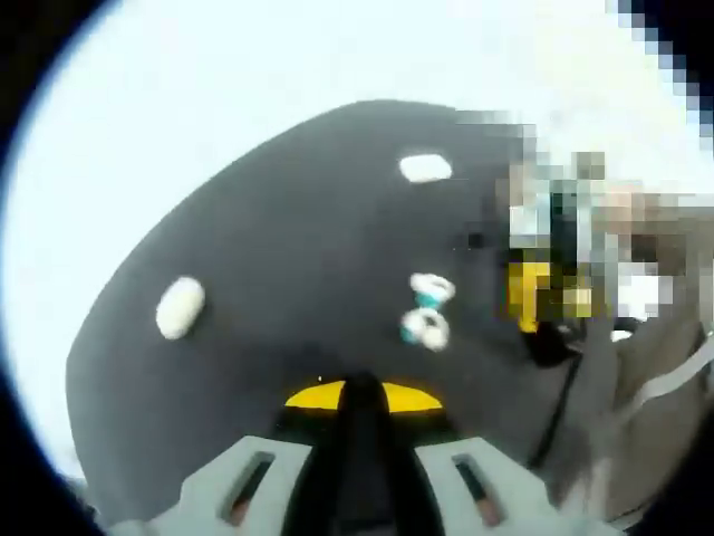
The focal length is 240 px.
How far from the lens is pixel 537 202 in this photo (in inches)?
5.73

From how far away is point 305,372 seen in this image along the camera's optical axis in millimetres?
145

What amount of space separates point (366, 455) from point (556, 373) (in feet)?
0.465

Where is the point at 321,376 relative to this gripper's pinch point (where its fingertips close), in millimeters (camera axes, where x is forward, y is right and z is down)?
(18, -26, 16)

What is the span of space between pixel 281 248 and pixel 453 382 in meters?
0.188

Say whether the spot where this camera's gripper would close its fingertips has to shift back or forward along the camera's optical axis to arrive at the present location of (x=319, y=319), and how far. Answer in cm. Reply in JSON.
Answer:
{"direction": "forward", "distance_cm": 4.4}

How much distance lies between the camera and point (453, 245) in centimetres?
19.7

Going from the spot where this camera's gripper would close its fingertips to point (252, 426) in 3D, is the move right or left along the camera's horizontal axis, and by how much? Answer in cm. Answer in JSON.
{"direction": "left", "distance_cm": 7.3}

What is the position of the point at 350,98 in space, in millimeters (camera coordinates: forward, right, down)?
(606, -46, -569)

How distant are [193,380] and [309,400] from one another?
0.138 meters

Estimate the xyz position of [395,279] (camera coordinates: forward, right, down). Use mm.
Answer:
(182, 24, 3)

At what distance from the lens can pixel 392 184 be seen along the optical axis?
0.264 metres

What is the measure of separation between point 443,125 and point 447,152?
15.1cm

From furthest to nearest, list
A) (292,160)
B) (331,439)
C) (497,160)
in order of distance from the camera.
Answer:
1. (292,160)
2. (497,160)
3. (331,439)

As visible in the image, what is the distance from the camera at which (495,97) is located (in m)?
0.430

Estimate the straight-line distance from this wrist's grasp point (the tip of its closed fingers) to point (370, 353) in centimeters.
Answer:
2.6

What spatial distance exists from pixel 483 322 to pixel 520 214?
0.088 meters

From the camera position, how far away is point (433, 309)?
15.7cm

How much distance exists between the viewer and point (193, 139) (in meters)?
0.324

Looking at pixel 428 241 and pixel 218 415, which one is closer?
pixel 218 415

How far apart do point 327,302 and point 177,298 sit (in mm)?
144

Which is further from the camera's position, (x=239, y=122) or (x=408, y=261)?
(x=239, y=122)

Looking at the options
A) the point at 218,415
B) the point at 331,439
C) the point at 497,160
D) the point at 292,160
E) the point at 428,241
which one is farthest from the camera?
the point at 292,160

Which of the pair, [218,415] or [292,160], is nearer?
[218,415]

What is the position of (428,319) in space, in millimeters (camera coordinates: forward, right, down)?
(154, 43, 30)

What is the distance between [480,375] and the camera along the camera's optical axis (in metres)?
0.129

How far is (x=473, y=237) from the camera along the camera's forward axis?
0.200m
